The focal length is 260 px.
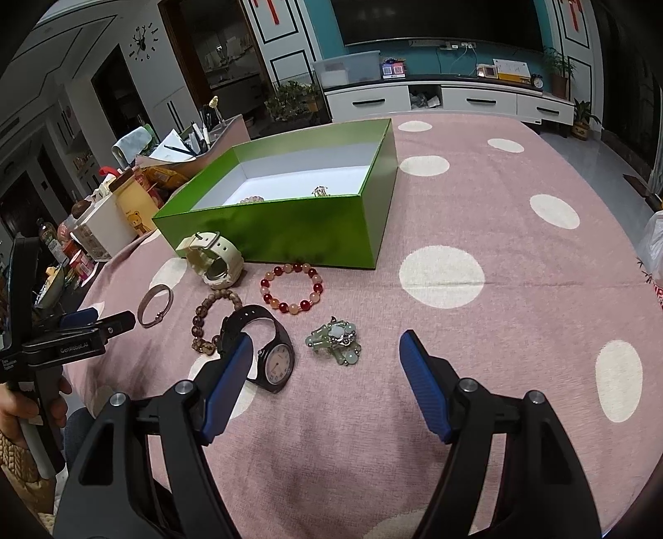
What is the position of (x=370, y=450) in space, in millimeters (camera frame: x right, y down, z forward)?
(25, 107, 121)

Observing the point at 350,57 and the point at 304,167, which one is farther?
the point at 350,57

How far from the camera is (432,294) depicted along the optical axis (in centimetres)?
18.6

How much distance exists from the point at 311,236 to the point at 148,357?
0.699 ft

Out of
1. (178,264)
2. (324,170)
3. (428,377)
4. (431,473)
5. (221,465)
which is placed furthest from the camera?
(324,170)

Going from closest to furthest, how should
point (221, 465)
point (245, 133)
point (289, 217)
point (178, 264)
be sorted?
point (221, 465) < point (289, 217) < point (178, 264) < point (245, 133)

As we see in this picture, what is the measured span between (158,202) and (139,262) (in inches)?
8.31

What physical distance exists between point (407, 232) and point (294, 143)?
233 millimetres

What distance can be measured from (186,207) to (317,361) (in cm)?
29.1

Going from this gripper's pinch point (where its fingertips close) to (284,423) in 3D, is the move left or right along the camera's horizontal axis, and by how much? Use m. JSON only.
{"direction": "left", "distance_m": 0.030}

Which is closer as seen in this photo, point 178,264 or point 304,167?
point 178,264

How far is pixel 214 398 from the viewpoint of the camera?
70 mm

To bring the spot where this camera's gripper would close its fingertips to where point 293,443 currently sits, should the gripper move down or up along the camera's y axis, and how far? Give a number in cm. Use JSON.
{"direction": "down", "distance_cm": 7.4}

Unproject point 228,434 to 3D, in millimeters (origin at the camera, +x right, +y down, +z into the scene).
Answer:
(-71, 118, 145)

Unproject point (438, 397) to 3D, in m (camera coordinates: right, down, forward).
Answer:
(0.036, 0.042, 0.070)

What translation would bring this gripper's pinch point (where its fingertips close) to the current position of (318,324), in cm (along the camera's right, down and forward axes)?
(-0.8, 0.6, 6.5)

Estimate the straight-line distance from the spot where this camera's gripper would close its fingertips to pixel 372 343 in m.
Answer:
0.055

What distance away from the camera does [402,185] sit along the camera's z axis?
11.79 inches

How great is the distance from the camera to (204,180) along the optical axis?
1.130 ft

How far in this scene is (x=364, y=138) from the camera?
319 mm

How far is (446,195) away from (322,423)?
26.4 centimetres

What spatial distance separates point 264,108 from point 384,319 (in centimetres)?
408.2

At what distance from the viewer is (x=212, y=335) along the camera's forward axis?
0.695ft

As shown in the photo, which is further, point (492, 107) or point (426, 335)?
point (492, 107)

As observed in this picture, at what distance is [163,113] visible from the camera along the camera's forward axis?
2094 mm

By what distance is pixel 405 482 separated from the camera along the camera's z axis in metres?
0.101

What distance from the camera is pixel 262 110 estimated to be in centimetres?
324.5
